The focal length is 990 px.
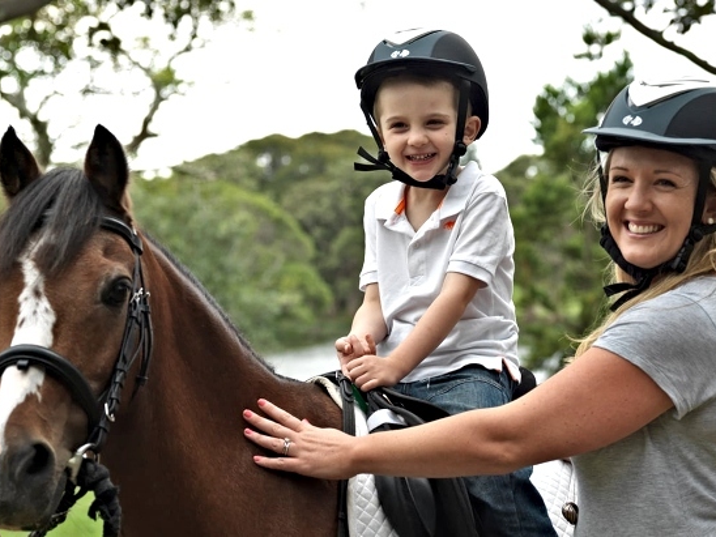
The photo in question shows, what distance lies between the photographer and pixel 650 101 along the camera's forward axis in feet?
7.74

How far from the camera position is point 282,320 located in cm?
1977

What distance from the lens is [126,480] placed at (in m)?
2.37

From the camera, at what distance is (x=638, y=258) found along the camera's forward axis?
233 centimetres

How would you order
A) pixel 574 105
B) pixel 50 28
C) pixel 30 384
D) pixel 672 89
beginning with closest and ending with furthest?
pixel 30 384, pixel 672 89, pixel 50 28, pixel 574 105

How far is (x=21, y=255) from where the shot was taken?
2.17m

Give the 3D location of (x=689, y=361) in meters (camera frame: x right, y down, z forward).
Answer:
(0.70, 0.20, 2.09)

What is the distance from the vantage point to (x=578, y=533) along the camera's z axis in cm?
236

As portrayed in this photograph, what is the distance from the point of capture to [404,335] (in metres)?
3.08

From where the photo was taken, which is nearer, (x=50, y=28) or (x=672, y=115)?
(x=672, y=115)

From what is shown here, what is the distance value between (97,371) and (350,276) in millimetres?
18351

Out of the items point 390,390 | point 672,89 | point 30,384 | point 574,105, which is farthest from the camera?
point 574,105

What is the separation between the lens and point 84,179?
233cm

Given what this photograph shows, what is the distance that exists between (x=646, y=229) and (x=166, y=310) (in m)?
1.17

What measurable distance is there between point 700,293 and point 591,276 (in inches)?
643

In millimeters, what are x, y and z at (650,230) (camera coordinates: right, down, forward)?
(684, -89, 2317)

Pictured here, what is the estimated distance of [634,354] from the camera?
2.09 metres

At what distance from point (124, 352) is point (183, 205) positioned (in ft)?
51.9

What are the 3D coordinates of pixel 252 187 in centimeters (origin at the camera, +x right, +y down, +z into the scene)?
(-235, -181, 2221)

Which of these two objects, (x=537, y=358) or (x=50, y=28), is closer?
(x=50, y=28)

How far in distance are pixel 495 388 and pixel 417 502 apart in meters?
0.49

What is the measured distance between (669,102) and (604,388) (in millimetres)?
728

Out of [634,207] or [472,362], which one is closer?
[634,207]
